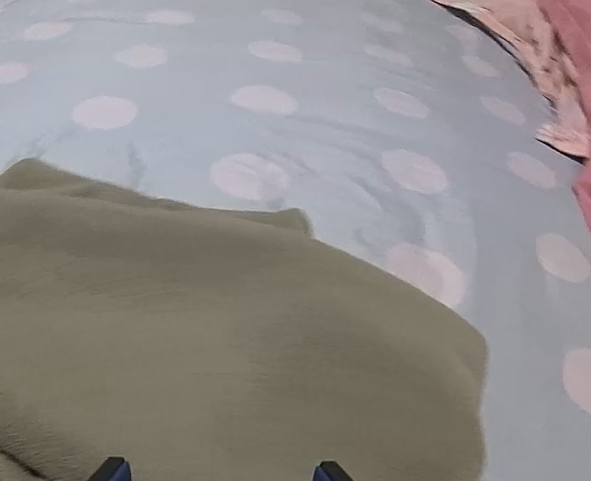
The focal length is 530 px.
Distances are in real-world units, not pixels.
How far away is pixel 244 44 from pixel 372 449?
610mm

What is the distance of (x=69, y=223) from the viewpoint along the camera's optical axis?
307mm

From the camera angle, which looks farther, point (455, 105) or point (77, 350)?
point (455, 105)

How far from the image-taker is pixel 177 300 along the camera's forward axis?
0.958 feet

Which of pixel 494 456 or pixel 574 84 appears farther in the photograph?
pixel 574 84

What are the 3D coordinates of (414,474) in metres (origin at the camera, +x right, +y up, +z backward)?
(0.065, -0.118, -0.255)

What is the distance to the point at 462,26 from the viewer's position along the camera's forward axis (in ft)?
3.210

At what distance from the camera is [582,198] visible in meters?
0.605

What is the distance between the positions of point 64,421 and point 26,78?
51.5cm

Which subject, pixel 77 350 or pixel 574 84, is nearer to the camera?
pixel 77 350

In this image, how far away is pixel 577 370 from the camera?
412 mm

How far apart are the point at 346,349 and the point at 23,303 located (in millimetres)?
183

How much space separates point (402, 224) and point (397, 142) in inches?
5.69

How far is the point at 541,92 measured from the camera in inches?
32.54

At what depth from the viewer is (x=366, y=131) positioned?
602mm

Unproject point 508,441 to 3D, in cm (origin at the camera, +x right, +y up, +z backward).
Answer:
(16.0, -13.8, -35.1)

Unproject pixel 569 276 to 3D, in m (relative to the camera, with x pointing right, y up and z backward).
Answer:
(0.281, -0.024, -0.499)

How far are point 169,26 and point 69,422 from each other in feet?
2.165

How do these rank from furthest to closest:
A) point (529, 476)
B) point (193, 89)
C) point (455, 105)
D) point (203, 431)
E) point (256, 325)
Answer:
1. point (455, 105)
2. point (193, 89)
3. point (529, 476)
4. point (256, 325)
5. point (203, 431)

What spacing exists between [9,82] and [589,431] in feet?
2.340

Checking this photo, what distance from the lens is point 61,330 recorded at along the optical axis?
0.266 meters

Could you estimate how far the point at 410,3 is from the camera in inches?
39.99

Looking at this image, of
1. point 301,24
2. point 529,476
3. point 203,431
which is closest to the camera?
point 203,431
